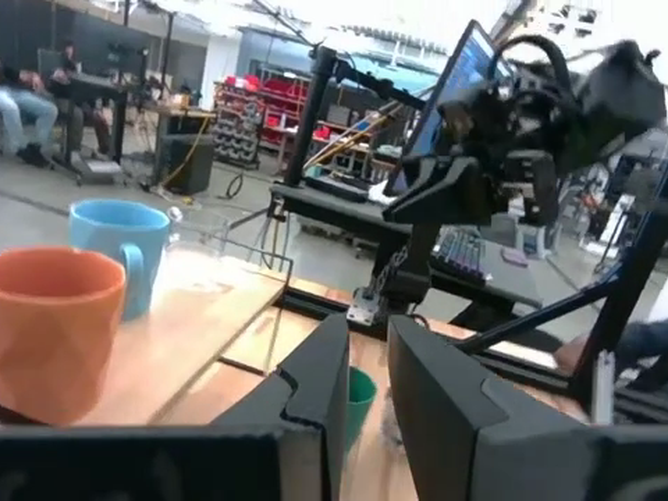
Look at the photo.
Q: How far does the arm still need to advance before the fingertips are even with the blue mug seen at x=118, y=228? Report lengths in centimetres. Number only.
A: 27.2
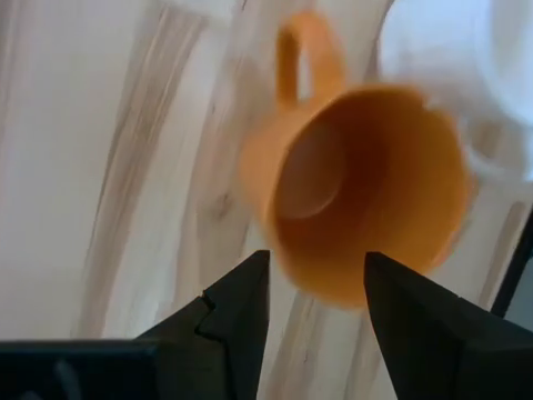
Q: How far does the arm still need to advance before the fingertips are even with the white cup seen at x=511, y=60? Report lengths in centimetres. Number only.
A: 6.8
